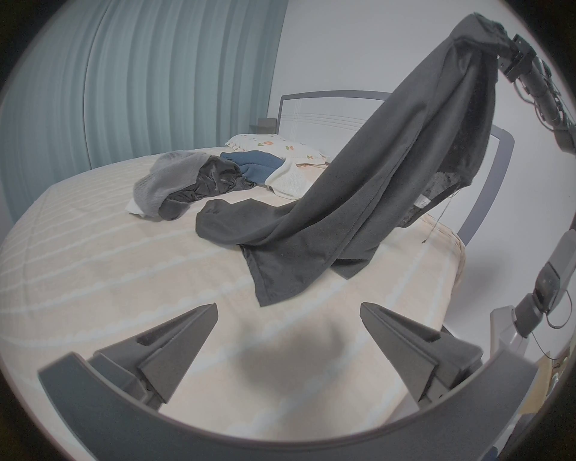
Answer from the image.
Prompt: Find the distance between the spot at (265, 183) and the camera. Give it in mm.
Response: Approx. 451 mm

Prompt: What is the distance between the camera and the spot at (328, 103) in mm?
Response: Approx. 736 mm

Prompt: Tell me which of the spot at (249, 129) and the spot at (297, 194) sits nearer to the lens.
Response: The spot at (297, 194)

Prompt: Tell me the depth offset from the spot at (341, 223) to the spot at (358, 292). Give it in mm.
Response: Approx. 52 mm

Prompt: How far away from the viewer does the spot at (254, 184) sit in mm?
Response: Approx. 491 mm

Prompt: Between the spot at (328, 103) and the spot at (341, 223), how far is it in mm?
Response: Approx. 947 mm

